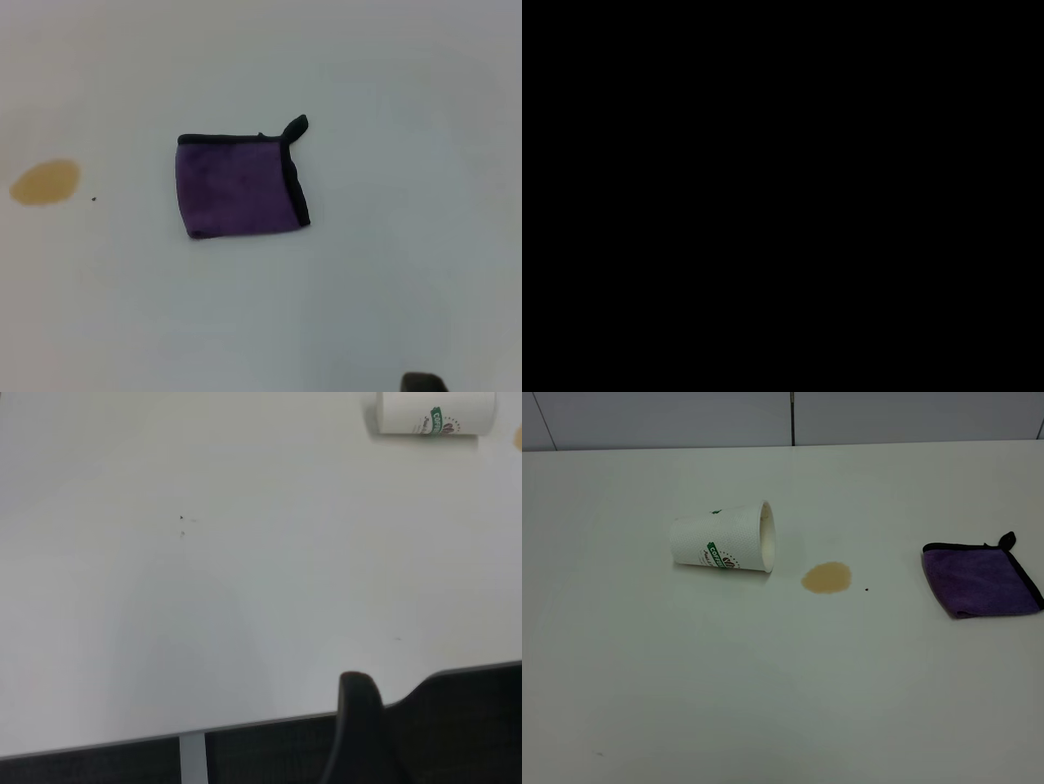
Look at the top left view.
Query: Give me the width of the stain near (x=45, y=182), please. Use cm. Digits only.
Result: 6.5
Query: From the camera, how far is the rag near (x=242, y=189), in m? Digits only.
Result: 0.579
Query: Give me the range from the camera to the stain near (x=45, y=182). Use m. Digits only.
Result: 0.595
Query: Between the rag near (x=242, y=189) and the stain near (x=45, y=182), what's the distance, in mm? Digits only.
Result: 191
